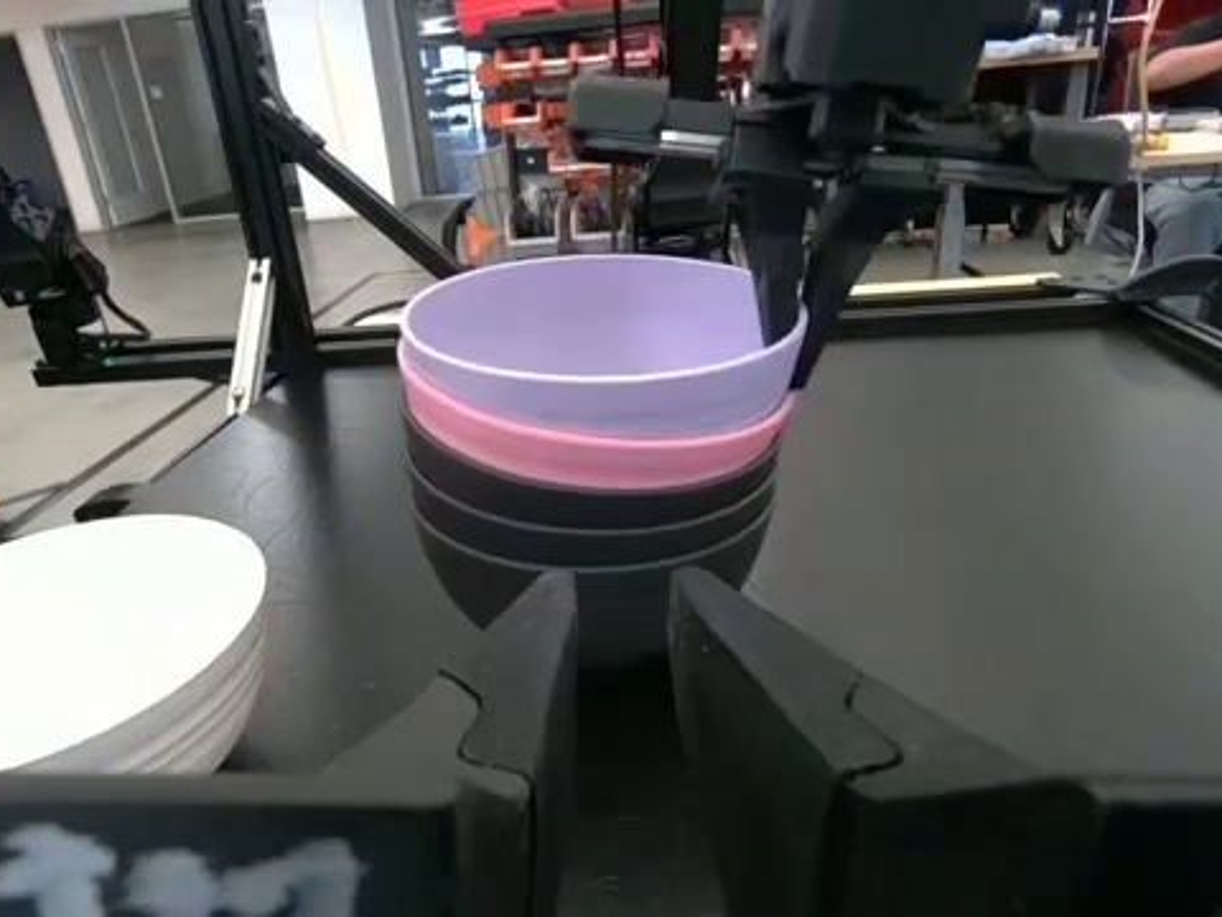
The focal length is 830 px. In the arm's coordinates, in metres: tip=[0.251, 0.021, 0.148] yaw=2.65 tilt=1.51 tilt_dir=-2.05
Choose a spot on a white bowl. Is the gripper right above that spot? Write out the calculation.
White bowl: pixel (6, 648)
Spot straight below the gripper: below the picture
Gap right in the picture ~ -0.223 m
Gap up in the picture ~ 0.158 m
Picture right, in the arm's axes = (cos(yaw), sin(yaw)) = (cos(2.65), sin(2.65)) = (-0.882, 0.472)
Picture up, in the arm's axes = (-sin(yaw), cos(yaw)) = (-0.472, -0.882)
Move = gap right * picture right + gap up * picture up = -0.223 * (-0.882, 0.472) + 0.158 * (-0.472, -0.882) = (0.122, -0.245) m
New position = tip + move = (0.251, 0.021) + (0.122, -0.245) = (0.373, -0.224) m
Distance to move = sqrt(0.122**2 + (-0.245)**2) = 0.274 m
Lined up (within 0.02 m)? 0.274 >= 0.02, so no
